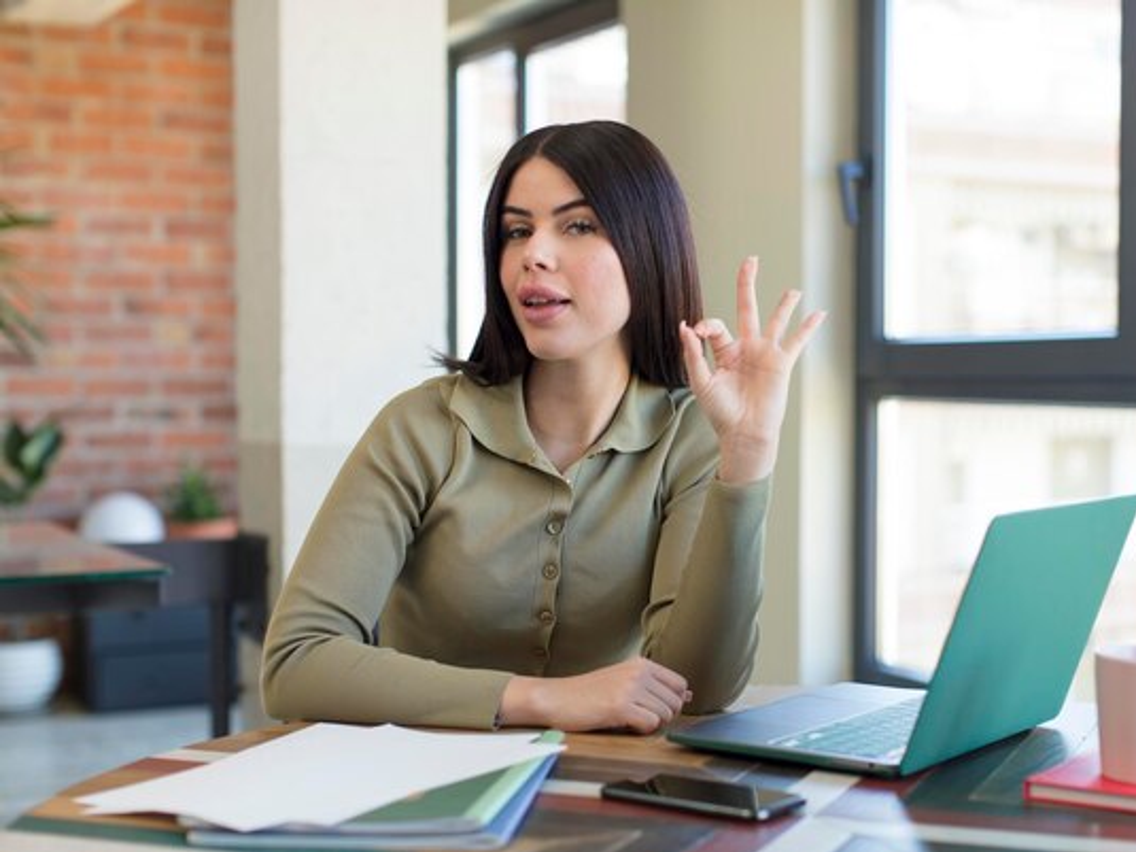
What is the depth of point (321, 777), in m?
1.093
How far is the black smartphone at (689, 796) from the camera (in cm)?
107.2
